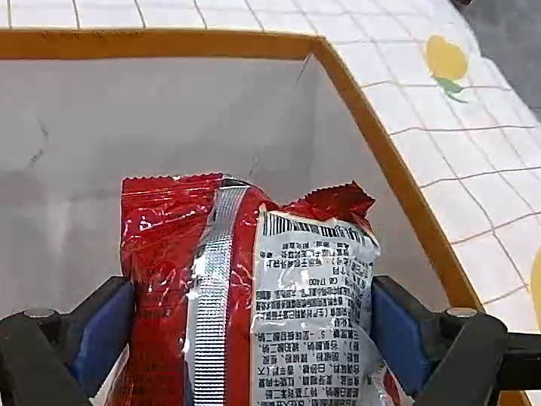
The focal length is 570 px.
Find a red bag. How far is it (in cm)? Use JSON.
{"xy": [187, 381], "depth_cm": 11.7}
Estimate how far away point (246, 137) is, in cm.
28.3
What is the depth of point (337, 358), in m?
0.119
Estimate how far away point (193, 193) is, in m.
0.143
